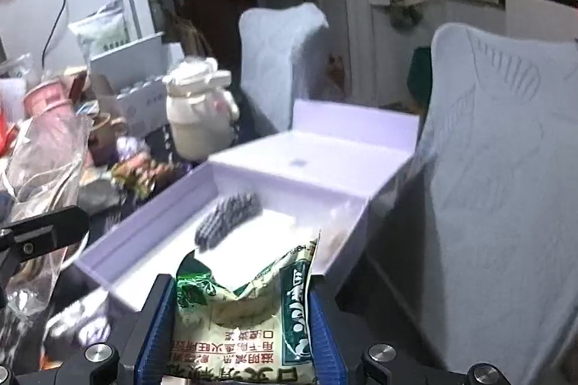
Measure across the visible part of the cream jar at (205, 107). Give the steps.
Actual size ≈ 11.0 cm
Opposite edges: (166, 116), (234, 101)
Size in the image = √((234 - 166)² + (116 - 101)²) = 70 px
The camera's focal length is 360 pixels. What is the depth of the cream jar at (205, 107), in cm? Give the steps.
Depth = focal length · actual size / size in the image = 360 · 11.0 / 70 = 56.6 cm
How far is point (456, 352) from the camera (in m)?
0.421
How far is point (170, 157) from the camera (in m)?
0.634
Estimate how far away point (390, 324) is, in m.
0.288
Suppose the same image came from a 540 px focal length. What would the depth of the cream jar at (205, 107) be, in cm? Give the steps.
Depth = focal length · actual size / size in the image = 540 · 11.0 / 70 = 84.9 cm
